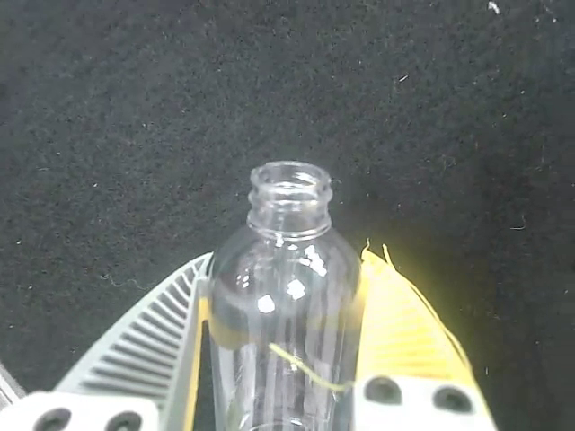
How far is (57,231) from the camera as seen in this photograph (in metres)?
0.19

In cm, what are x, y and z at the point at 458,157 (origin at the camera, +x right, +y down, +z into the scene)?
(7.3, -2.1, 16.4)

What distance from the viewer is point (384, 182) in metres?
0.17

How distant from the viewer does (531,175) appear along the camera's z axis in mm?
163

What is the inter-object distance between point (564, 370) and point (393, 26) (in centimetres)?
16.2

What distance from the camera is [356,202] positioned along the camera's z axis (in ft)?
0.56

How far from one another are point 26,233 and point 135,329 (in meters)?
0.13

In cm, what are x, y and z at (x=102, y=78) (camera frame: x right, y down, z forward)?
(-7.4, -5.6, 17.3)

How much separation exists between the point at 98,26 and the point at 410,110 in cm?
13.2

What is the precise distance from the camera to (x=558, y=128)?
16.0 cm

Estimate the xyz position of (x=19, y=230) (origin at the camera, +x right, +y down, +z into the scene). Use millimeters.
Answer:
(-118, 9, 188)

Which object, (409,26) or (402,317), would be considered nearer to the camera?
(402,317)

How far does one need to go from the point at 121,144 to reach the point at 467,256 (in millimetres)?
154

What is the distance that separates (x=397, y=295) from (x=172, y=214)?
108 mm

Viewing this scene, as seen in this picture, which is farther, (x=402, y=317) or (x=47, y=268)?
(x=47, y=268)

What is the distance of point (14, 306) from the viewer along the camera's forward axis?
0.20 metres

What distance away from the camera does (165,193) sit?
179mm

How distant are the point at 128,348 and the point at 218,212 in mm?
94

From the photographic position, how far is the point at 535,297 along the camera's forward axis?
0.17m

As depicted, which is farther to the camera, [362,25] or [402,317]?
[362,25]

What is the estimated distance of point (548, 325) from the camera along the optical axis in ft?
0.57
